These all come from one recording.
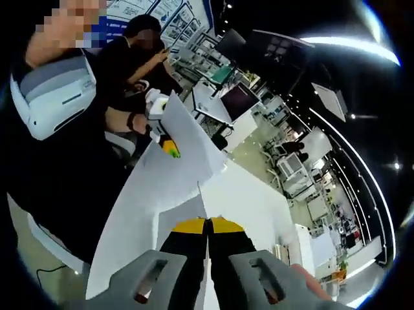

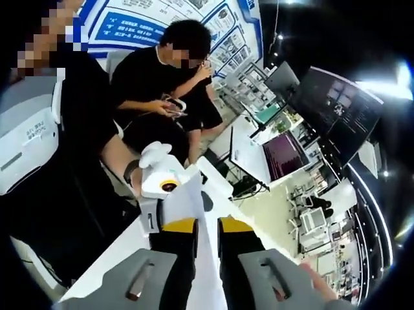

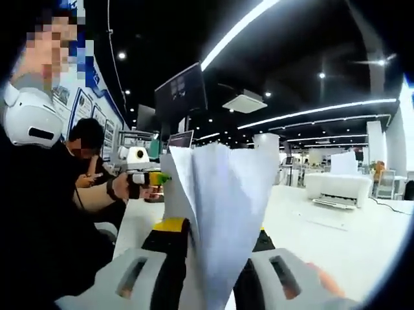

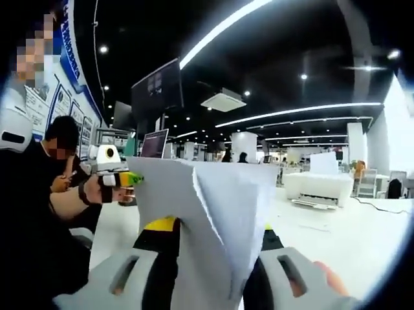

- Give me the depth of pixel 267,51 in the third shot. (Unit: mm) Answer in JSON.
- {"value_mm": 1719}
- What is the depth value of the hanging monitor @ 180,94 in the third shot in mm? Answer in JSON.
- {"value_mm": 899}
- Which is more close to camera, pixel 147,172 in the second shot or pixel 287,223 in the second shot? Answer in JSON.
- {"value": "pixel 147,172 in the second shot"}
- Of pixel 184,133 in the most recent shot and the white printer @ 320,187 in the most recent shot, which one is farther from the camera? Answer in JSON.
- {"value": "pixel 184,133 in the most recent shot"}
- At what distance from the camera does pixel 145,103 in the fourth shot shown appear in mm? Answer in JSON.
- {"value_mm": 909}
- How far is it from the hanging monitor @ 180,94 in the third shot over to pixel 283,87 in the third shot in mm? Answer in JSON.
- {"value_mm": 3083}
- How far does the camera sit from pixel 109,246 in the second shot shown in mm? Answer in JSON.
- {"value_mm": 216}
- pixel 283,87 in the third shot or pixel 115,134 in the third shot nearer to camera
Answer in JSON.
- {"value": "pixel 283,87 in the third shot"}
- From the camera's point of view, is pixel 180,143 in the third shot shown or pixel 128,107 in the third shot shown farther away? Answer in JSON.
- {"value": "pixel 128,107 in the third shot shown"}
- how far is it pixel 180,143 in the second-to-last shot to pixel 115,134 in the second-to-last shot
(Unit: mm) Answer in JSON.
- {"value_mm": 4254}
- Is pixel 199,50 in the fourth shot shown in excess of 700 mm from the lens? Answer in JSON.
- {"value": true}
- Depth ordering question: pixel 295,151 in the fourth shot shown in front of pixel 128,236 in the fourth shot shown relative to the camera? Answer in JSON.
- {"value": false}
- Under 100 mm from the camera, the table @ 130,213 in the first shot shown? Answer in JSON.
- {"value": false}
